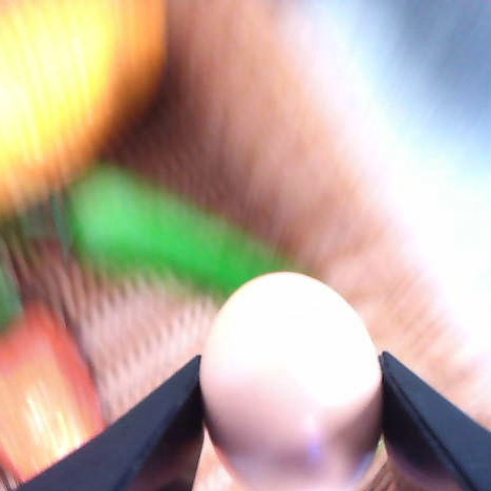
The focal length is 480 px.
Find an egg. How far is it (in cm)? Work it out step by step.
Location: (292, 377)
Edges: (201, 388), (380, 388)
Apparent size = 380 − 201 = 179 px
Real size ≈ 3.7 cm
Distance = focal length × real size ÷ apparent size = 480 × 3.7 ÷ 179 = 9.9 cm
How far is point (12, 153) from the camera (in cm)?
16.5
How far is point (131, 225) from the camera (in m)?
0.177
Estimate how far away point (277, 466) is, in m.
0.089
